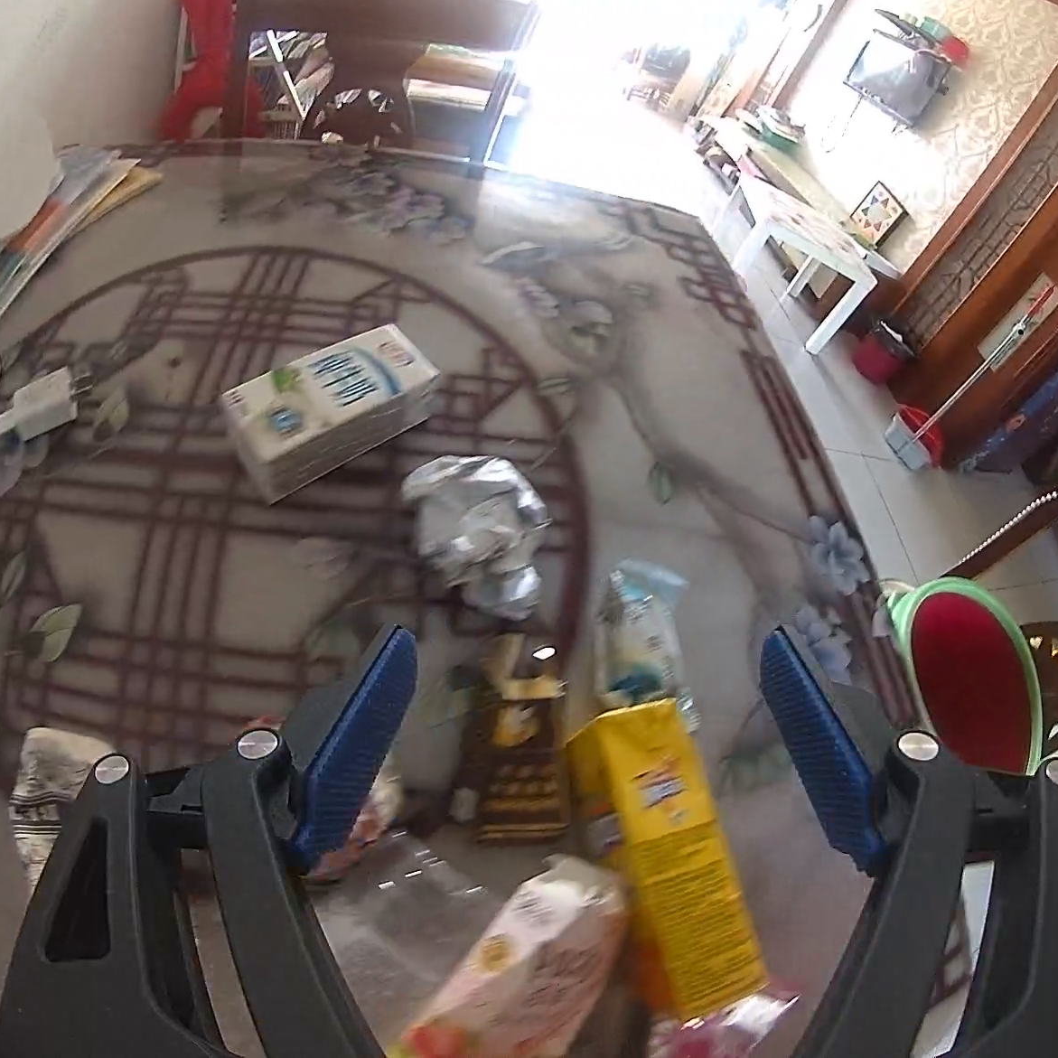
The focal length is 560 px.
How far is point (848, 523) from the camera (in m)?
0.41
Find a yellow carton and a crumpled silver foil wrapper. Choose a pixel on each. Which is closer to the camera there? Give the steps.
Yellow carton: at (662, 841), depth ≈ 17.2 cm
Crumpled silver foil wrapper: at (481, 530), depth ≈ 24.0 cm
Depths: 17.2 < 24.0
Answer: yellow carton
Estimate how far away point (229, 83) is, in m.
0.46
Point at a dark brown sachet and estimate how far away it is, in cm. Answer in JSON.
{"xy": [520, 741], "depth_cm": 21.6}
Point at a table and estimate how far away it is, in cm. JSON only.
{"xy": [662, 388], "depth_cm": 41.6}
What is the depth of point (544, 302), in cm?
42.8
